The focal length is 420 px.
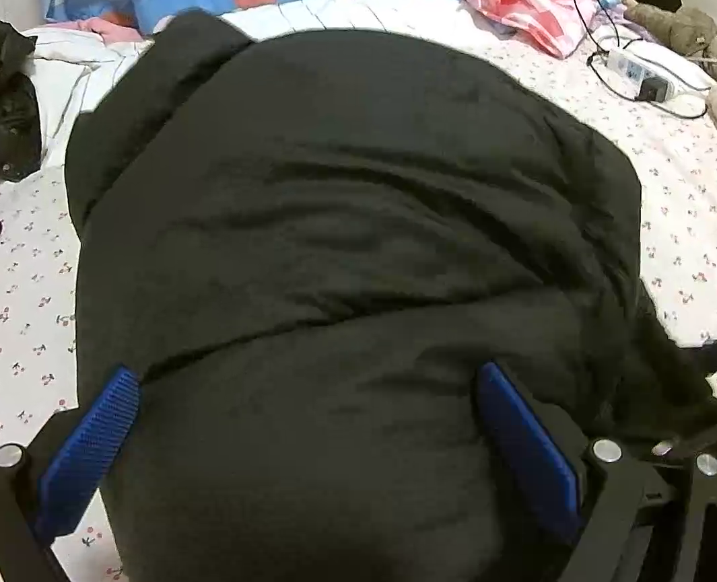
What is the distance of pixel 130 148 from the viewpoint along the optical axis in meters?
0.159

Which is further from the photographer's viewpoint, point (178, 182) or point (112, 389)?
point (178, 182)

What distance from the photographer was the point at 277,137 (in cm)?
13.4

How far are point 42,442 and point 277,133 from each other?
12.1 cm

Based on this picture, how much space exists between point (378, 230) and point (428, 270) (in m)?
0.020

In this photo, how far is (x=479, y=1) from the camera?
0.660m

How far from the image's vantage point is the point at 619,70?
646 mm

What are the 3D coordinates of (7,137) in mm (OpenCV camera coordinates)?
(-522, -220, 415)

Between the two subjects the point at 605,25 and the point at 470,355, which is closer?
the point at 470,355

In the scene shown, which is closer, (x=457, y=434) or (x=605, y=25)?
(x=457, y=434)

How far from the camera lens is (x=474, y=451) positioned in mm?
103

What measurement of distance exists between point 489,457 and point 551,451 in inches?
1.13

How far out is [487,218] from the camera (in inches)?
5.32

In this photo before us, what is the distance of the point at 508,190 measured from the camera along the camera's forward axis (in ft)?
0.464

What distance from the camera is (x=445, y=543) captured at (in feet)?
0.280

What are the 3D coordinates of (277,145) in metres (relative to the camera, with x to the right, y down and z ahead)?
(-0.027, -0.050, 0.133)

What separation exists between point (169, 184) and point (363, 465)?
0.377 feet
